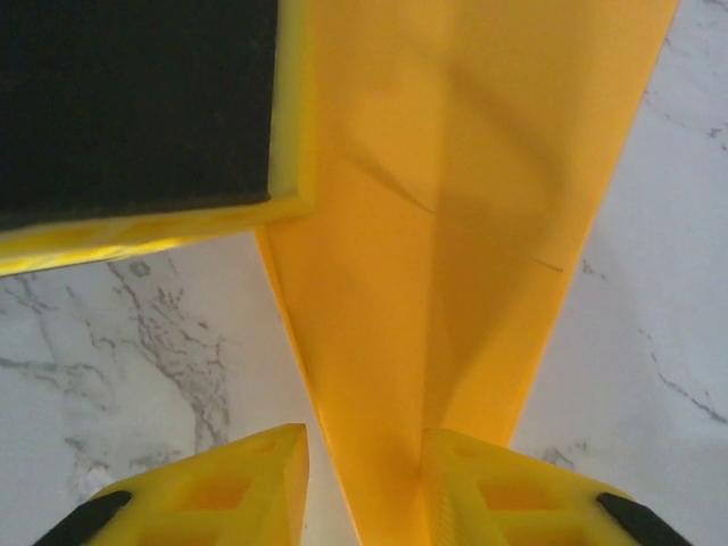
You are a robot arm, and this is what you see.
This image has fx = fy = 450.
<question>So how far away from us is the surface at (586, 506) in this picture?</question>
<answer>60 millimetres.</answer>
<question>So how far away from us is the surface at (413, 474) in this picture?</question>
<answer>100 millimetres.</answer>
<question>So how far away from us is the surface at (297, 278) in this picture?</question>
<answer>109 millimetres.</answer>
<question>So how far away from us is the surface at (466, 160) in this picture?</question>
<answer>111 millimetres.</answer>
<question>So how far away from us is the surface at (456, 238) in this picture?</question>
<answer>108 millimetres.</answer>
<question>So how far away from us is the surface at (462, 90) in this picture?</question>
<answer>115 millimetres.</answer>
